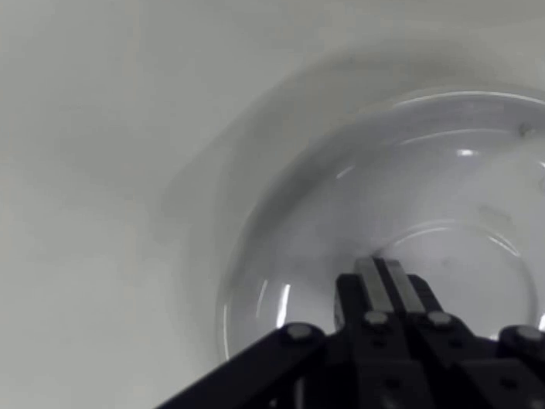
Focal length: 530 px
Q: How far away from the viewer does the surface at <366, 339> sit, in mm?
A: 112 mm.
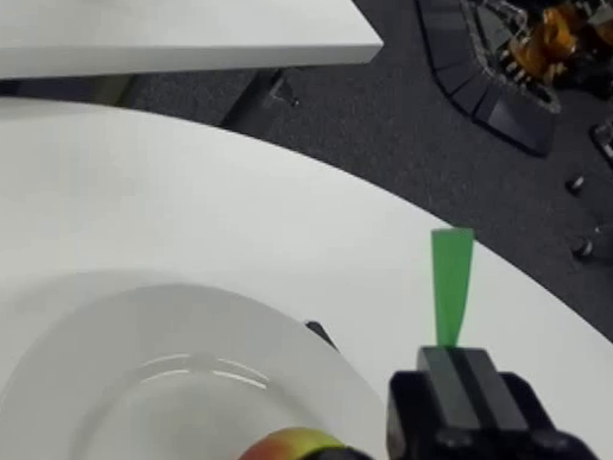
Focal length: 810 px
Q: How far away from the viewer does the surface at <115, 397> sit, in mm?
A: 396 mm.
